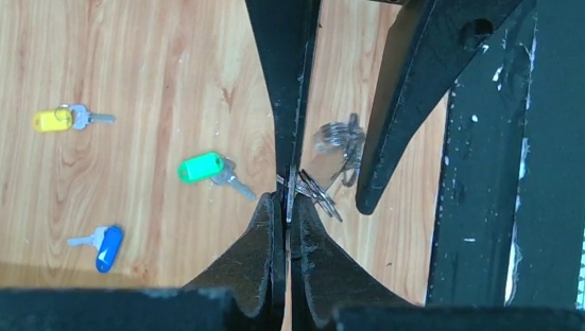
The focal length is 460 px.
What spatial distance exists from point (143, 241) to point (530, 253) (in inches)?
14.04

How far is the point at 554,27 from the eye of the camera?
38.6 centimetres

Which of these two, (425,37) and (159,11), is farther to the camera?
(159,11)

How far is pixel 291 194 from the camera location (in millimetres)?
141

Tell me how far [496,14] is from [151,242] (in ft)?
1.362

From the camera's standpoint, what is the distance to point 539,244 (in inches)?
15.26

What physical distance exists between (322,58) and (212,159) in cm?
14.0

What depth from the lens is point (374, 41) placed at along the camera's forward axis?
0.419 m

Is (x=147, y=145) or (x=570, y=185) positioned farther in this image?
(x=147, y=145)

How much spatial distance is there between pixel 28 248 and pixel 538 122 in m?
0.514

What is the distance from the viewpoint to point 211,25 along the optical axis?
44.8 cm

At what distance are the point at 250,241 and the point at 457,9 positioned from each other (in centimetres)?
7.2

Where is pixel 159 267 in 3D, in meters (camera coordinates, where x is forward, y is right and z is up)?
(0.457, -0.131, -0.101)

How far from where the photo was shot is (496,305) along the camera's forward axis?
1.295ft

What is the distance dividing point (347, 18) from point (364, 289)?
0.380 metres

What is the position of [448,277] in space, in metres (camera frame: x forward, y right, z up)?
(0.405, 0.137, -0.098)

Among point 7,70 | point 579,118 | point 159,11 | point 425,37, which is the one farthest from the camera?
point 7,70

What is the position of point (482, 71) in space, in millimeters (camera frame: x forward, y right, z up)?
(400, 167, 83)

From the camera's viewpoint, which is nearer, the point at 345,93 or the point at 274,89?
the point at 274,89

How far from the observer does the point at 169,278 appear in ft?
1.492

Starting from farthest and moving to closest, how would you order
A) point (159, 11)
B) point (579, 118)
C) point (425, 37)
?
point (159, 11) → point (579, 118) → point (425, 37)

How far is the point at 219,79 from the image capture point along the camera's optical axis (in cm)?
44.6

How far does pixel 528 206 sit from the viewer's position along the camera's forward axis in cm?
39.0
